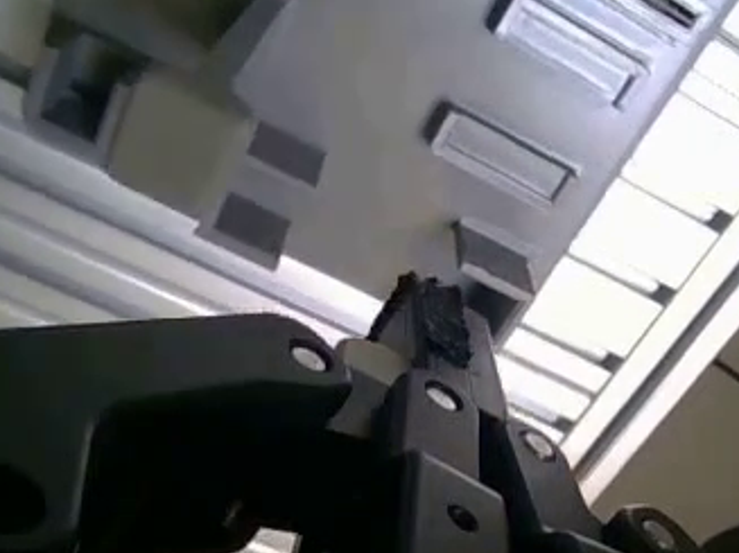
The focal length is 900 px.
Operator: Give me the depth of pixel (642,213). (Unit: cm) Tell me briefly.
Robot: It's 37.0 centimeters away.
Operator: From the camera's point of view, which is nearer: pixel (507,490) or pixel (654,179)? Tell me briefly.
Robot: That would be pixel (507,490).
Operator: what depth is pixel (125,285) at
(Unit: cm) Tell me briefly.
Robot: 39.2 centimeters, roughly.
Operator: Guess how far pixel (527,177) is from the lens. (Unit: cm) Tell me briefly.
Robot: That's 35.0 centimeters.
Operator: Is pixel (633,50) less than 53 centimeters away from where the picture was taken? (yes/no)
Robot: yes
